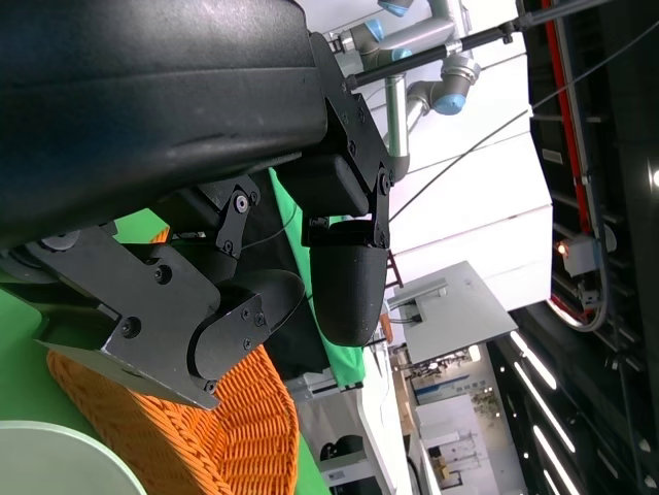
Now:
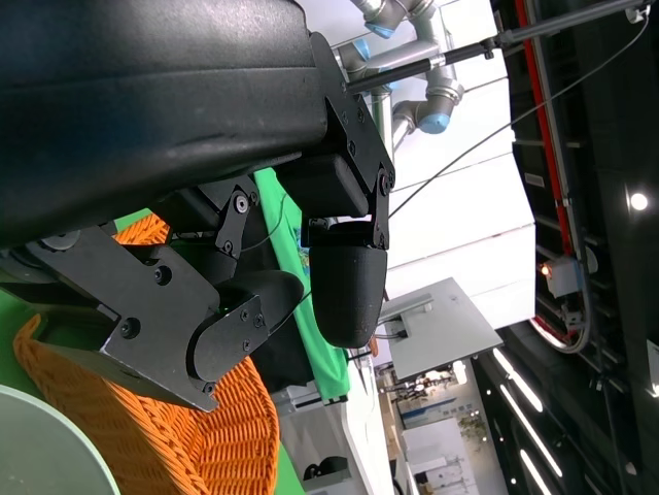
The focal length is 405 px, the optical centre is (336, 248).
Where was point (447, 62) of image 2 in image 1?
[464, 48]
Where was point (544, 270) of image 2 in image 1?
[560, 249]
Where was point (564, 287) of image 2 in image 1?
[581, 266]
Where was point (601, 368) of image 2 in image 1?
[618, 347]
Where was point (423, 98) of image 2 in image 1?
[438, 78]
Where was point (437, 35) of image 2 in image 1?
[452, 12]
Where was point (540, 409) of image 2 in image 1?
[554, 387]
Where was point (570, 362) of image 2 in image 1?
[586, 340]
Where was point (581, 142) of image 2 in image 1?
[602, 117]
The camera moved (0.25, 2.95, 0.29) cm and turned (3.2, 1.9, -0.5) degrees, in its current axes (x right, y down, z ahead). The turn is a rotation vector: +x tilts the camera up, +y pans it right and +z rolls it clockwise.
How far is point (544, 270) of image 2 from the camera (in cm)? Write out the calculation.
Match in image 1: (560, 249)
Lens distortion: small
With the camera's turn undone = (560, 249) rotated by (-3.2, -1.9, 0.5) degrees = (543, 273)
Shift in y = 273 − 270 = 3 px, too small to triangulate
Depth by eye ≈ 396.7 cm
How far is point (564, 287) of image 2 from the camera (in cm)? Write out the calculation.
Match in image 1: (581, 266)
Lens distortion: small
With the camera's turn undone = (581, 266) rotated by (-3.2, -1.9, 0.5) degrees = (564, 290)
Shift in y = 290 − 287 = 3 px, too small to triangulate
Depth by eye ≈ 392.6 cm
